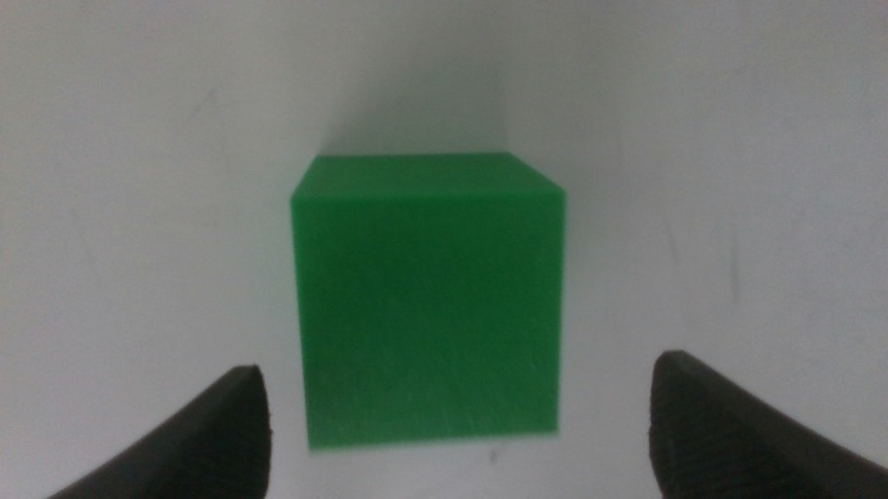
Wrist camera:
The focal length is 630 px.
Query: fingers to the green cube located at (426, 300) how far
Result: 24 mm
